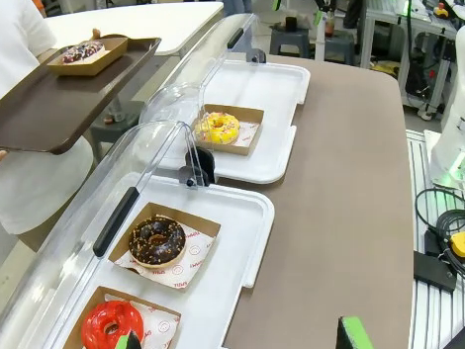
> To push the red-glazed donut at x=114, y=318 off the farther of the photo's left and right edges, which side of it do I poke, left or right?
left
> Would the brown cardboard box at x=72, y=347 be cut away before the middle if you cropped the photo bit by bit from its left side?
yes
